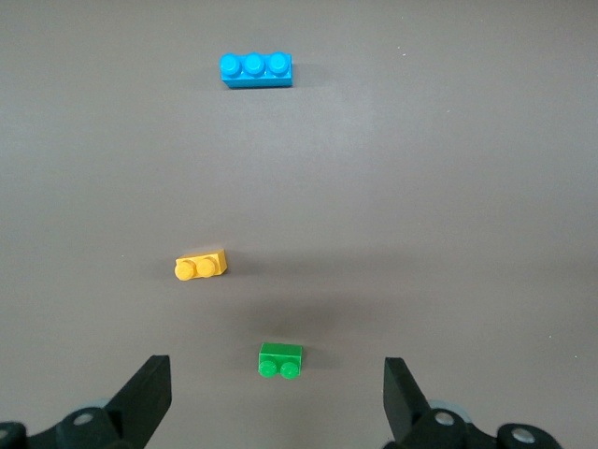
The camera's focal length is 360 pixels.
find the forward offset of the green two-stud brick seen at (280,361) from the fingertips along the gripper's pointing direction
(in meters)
0.354
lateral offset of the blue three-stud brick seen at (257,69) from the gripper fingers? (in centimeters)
left: 4.9
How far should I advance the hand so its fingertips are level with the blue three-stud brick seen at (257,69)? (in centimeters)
33.4
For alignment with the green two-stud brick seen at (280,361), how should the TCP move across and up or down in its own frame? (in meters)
left: 0.021 / down: 0.165
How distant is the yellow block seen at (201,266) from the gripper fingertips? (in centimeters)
36.8
